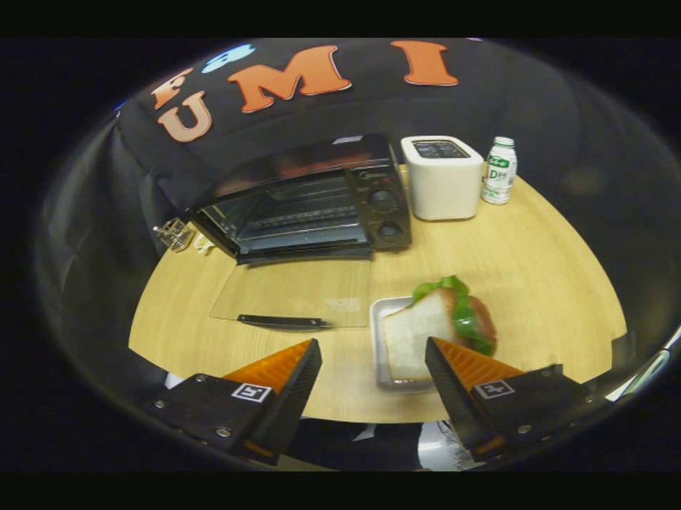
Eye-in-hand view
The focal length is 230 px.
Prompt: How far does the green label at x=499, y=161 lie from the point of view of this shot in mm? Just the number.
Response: 346

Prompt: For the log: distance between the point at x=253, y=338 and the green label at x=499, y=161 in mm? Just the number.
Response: 604

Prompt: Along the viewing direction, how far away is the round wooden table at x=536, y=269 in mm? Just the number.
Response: 277

